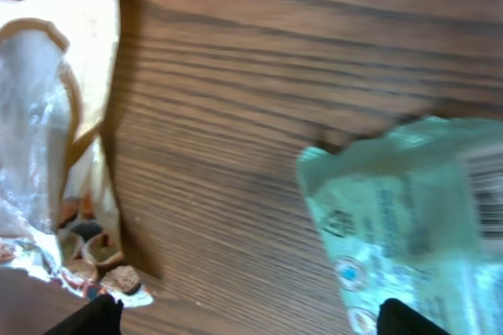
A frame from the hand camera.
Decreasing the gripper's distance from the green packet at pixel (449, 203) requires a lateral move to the right.
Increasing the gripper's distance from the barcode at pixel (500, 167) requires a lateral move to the left.
